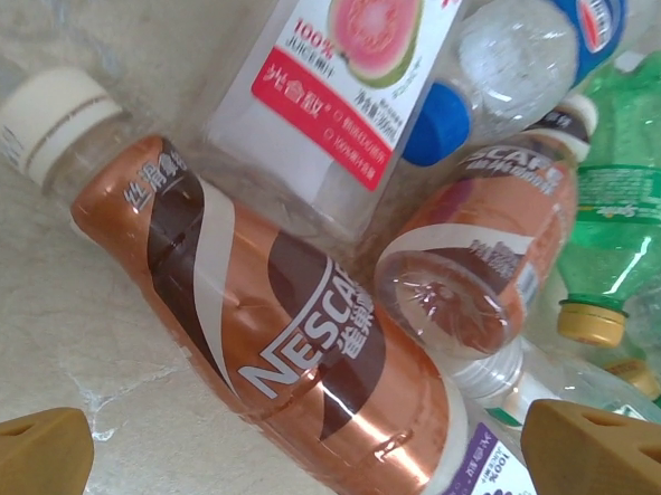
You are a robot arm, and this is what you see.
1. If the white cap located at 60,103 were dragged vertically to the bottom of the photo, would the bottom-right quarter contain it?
no
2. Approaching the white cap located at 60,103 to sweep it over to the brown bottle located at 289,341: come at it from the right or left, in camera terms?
left
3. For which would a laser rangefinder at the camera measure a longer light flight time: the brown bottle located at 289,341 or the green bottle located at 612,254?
the green bottle
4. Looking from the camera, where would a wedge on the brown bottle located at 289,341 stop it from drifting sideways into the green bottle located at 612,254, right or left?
right
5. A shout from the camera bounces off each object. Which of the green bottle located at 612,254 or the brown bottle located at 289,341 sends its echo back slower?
the green bottle
